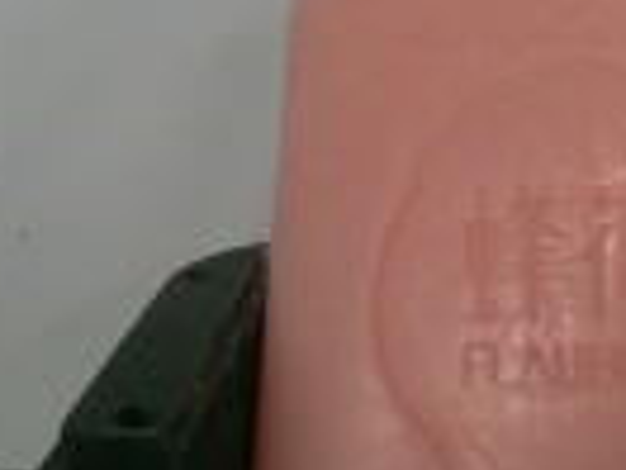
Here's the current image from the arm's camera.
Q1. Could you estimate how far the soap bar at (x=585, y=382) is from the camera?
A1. approximately 70mm

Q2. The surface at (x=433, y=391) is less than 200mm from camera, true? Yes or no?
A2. yes

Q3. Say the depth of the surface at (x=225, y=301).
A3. approximately 84mm

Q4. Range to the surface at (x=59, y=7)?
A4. approximately 137mm

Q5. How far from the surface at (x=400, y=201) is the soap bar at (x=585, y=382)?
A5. approximately 19mm

